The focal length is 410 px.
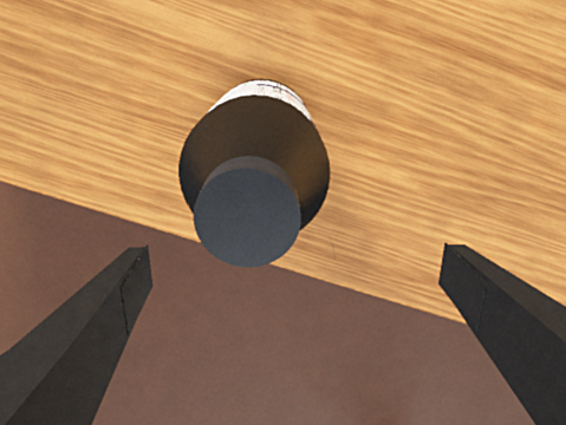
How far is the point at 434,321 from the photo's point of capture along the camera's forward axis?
1.093m

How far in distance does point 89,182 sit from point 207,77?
9.8 centimetres

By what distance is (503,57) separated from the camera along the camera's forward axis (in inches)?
8.91

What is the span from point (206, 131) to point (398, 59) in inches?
5.34

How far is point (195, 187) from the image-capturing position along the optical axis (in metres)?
0.136

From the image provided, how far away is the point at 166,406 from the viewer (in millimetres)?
1195

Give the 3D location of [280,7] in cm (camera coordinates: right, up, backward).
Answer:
(-0.2, 10.6, -21.4)

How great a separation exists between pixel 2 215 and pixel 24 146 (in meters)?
0.891

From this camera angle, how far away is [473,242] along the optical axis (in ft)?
0.878

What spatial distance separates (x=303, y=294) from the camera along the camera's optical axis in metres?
1.056

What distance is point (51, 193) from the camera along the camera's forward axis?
250 millimetres

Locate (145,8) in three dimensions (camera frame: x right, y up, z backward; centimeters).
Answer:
(-7.2, 10.7, -21.3)

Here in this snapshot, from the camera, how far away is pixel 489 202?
258 mm

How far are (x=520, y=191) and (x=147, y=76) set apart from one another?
0.229 m

